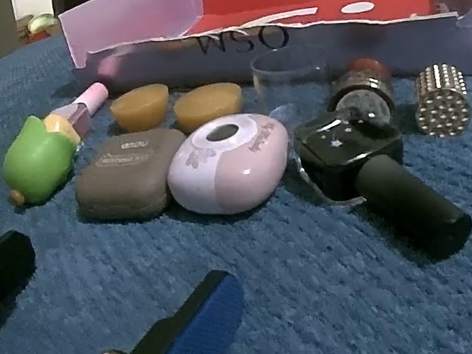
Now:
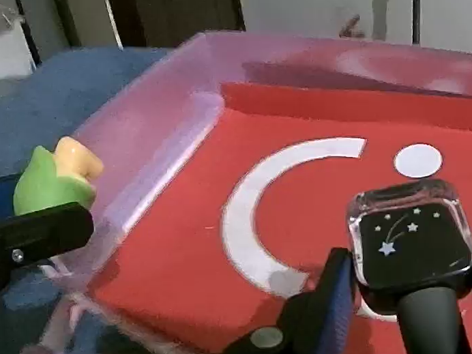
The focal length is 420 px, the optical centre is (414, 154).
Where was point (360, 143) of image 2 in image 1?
[314, 8]
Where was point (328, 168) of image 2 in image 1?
[294, 18]
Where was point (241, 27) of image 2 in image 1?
hidden
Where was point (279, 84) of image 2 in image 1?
out of view
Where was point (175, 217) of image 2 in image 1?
hidden
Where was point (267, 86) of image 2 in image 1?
out of view
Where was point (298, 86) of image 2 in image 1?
out of view
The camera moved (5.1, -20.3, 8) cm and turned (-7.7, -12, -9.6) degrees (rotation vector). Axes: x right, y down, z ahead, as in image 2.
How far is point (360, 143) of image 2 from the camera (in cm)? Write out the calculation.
In image 1: (314, 8)
Lens distortion: too large to triangulate
Depth ≈ 30.9 cm
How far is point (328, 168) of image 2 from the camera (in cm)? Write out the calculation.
In image 1: (294, 18)
Lens distortion: too large to triangulate
Depth ≈ 29.1 cm
